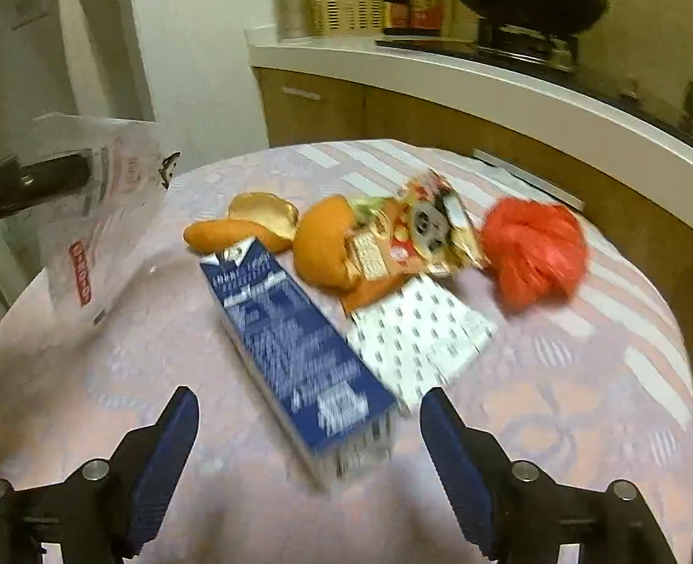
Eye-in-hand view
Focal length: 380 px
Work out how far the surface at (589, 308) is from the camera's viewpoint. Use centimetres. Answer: 22.6 cm.
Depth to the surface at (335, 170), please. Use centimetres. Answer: 38.8 cm.
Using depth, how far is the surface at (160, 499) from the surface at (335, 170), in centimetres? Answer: 35.9 cm.
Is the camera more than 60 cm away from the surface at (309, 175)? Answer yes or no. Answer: No.
